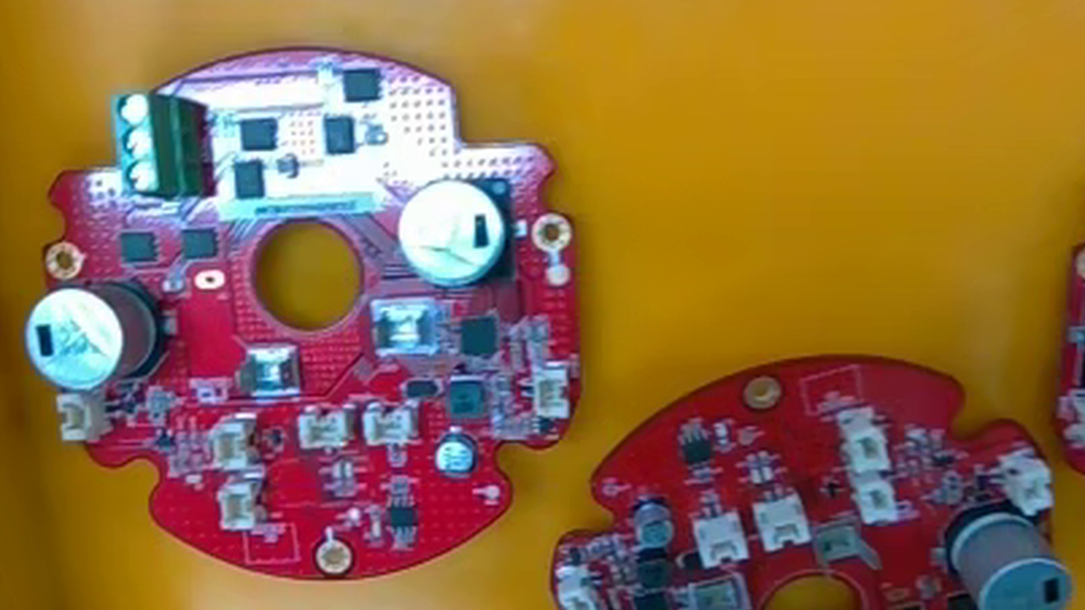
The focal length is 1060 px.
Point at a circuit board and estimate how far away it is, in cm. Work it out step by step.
Location: (395, 433)
Edge pixels: (36, 313), (573, 313)
Size in pixels = 573 − 36 = 537 px
Physical size ≈ 8.6 cm
Distance from the camera = focal length × physical size ÷ size in pixels = 1060 × 8.6 ÷ 537 = 17.0 cm
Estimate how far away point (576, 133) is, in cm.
17.7
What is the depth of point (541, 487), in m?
0.199
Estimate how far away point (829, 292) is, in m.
0.186
